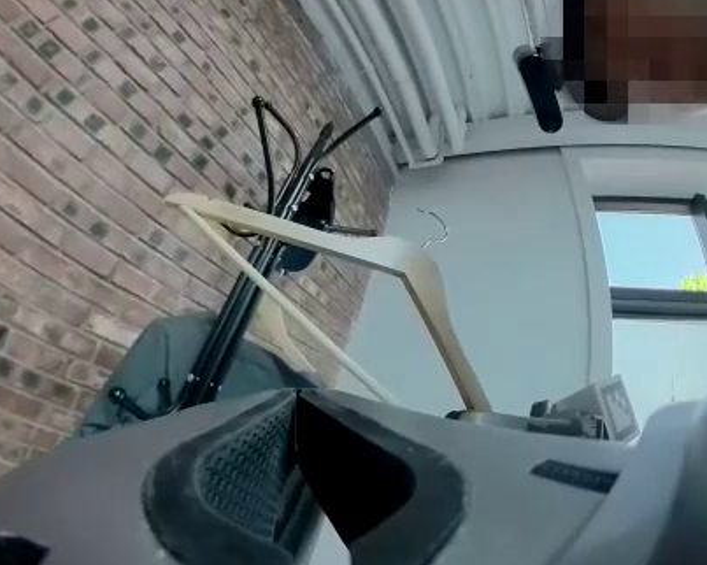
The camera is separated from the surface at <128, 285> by 450 mm.
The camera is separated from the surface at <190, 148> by 539 mm.
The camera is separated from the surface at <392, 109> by 1262 mm.
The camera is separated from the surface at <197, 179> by 570 mm.
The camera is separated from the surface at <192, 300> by 598 mm.
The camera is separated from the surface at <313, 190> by 695 mm.
